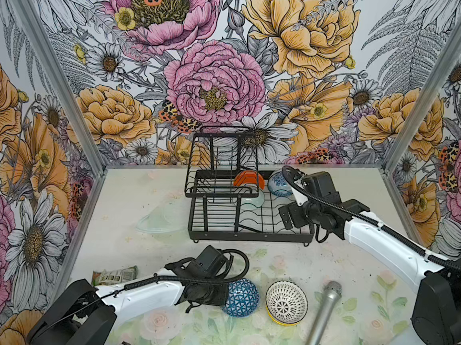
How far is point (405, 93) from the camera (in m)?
1.033
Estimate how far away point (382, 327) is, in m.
0.841
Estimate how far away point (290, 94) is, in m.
1.031
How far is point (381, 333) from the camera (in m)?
0.836
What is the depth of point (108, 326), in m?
0.446
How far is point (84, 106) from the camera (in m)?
1.059
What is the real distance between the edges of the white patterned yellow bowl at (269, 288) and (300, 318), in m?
0.112
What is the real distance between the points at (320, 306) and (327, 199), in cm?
35.2
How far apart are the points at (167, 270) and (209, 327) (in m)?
0.310
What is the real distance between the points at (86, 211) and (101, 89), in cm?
45.8
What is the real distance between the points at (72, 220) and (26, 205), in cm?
26.3
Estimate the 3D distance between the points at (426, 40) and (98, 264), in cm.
121.4
